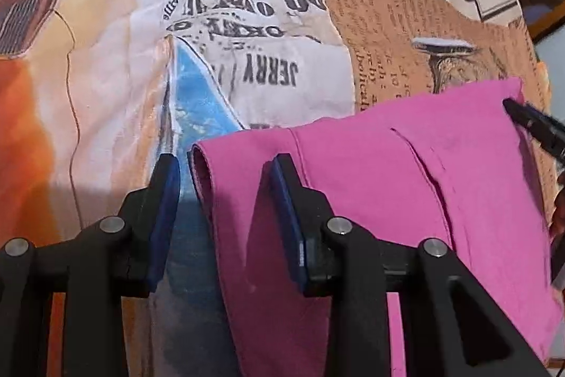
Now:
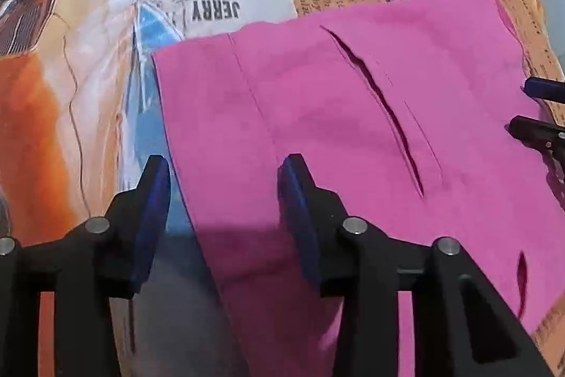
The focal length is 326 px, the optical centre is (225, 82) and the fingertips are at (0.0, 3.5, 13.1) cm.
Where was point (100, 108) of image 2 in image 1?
[113, 182]
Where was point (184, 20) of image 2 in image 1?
[233, 79]
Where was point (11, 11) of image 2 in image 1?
out of view
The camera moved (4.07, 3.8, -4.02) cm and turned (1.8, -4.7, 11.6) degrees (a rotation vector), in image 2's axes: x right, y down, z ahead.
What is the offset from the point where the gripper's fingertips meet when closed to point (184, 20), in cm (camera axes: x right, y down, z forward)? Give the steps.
Same point in image 1: (233, 79)
Lens distortion: small
With the camera's turn undone = (233, 79) rotated by (-1.8, 4.7, -11.6) degrees = (260, 85)
Shift in x = 260 - 184 = 76 px
Pixels from centre = 260 - 225 = 35 px
Depth = (focal length * move right - pixels from centre * move ahead) / shift = (326 * 4.07 - 35 * (-4.02)) / 76 = (1326.82 - (-140.7)) / 76 = 1467.52 / 76 = 19.3 cm
Right of the camera = (x - centre x) * depth / focal length = (184 - 225) * 19.3 / 326 = -2.4 cm
Down from the camera = (y - centre y) * depth / focal length = (20 - 82) * 19.3 / 326 = -3.7 cm
Offset = (right, down, depth) - fingertips = (-2.4, -3.7, 19.3) - (0.0, 3.5, 13.1) = (-2.4, -7.2, 6.2) cm
Between the fingers? no
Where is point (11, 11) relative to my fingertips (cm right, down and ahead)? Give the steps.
Same point in image 1: out of view, so can't triangulate
Depth by eye: about 24.3 cm
Right of the camera: about -19.3 cm
Down from the camera: about -6.4 cm
Offset = (right, down, depth) - fingertips = (-19.3, -6.4, 24.3) - (0.0, 3.5, 13.1) = (-19.3, -9.9, 11.2) cm
Between the fingers? no
